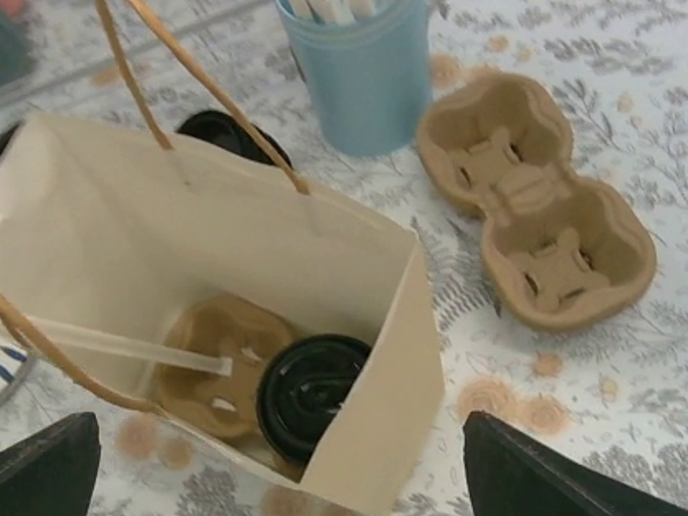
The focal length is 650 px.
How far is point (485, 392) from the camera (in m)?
0.495
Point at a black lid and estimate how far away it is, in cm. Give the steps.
Position in the image: (308, 381)
Endpoints: (271, 446), (333, 335)
Span in the image = sqrt((333 - 271)**2 + (446 - 335)**2) = 127 px
Physical span ~ 8.0 cm
Distance = focal length * physical span / span in the image = 650 * 8.0 / 127 = 40.9 cm
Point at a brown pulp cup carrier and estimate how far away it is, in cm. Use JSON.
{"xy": [569, 255], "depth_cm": 49.1}
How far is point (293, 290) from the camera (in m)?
0.419
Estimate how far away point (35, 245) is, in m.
0.361
